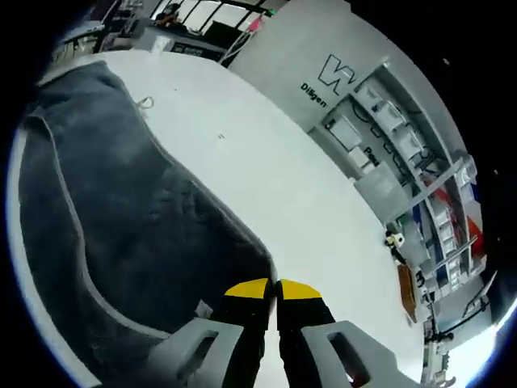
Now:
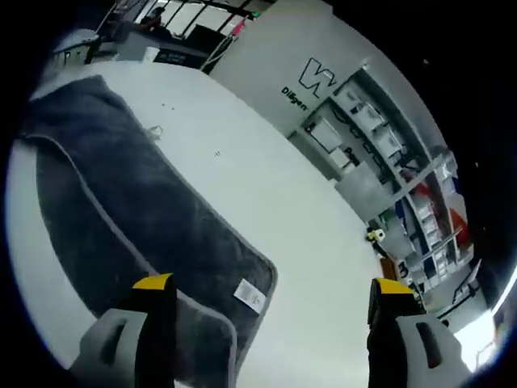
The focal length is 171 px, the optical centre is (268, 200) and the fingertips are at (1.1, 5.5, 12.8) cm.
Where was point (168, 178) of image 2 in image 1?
[147, 149]
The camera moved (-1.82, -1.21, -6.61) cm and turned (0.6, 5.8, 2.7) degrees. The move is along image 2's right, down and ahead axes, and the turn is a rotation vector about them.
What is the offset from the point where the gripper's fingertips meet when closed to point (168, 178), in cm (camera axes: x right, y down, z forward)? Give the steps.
Same point in image 1: (147, 149)
Lens distortion: too large to triangulate
Depth by eye ≈ 24.2 cm
Right of the camera ≈ -16.2 cm
Down from the camera ≈ -3.7 cm
From the fingertips = (right, down, depth) - fingertips = (-16.2, -3.7, 24.2) - (1.1, 5.5, 12.8) = (-17.3, -9.2, 11.4) cm
Between the fingers? no
